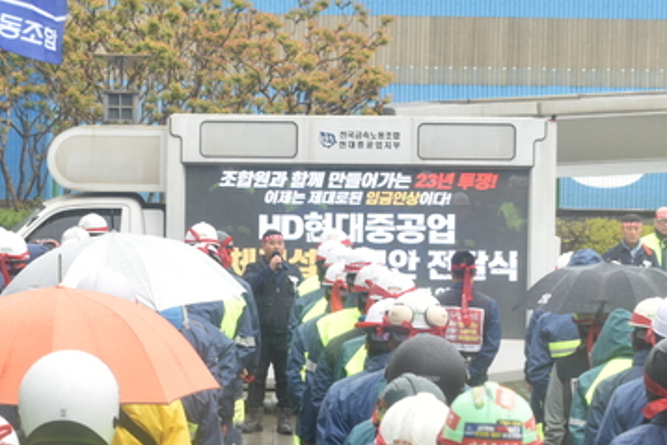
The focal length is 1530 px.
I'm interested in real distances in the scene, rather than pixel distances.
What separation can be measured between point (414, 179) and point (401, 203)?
264 millimetres

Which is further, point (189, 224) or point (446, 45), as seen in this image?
point (446, 45)

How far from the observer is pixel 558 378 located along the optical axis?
1039cm

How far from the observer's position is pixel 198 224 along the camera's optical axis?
45.4 feet

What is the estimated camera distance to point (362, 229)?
1473 centimetres

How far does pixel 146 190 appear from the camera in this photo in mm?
14959

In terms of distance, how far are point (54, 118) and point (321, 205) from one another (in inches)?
483

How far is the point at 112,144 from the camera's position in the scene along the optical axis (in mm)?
14793

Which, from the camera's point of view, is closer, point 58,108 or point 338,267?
point 338,267

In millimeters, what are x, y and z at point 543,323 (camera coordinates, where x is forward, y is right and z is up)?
(10817, 1470, -708)

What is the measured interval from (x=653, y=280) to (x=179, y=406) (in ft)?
13.4

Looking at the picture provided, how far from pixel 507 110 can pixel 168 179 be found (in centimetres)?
682

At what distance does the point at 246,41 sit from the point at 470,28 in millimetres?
13243

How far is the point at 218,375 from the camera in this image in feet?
28.6

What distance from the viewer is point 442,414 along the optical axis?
185 inches

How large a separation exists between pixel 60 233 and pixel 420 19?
24529 mm

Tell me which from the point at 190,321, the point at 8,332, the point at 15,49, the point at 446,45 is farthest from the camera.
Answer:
the point at 446,45

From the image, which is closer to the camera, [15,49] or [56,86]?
[15,49]

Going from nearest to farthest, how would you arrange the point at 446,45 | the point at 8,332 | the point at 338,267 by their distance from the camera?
the point at 8,332 < the point at 338,267 < the point at 446,45

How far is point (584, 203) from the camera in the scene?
34.7 meters

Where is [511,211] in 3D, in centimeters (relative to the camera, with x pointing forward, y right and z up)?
(1476, 170, 11)

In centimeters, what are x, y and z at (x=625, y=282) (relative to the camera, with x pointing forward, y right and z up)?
(936, 176, -36)

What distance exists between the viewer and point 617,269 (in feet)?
31.4
